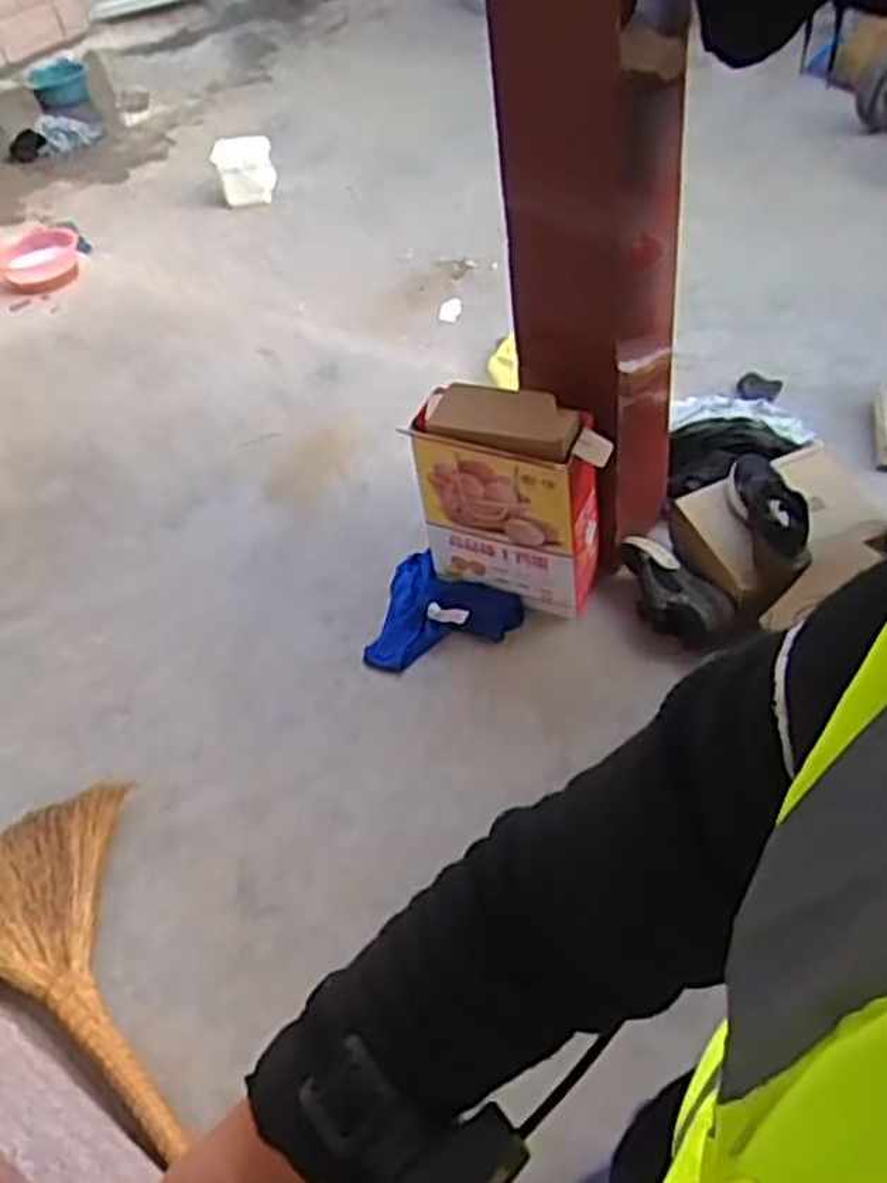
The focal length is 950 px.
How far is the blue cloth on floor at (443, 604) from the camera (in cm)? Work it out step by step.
Edge pixels: (396, 567), (516, 629)
True span: about 27.4 cm
Apparent span = sqrt((516 - 396)^2 + (629 - 567)^2) = 135 px
Depth = focal length * true span / apparent span = 950 * 27.4 / 135 = 192.8 cm
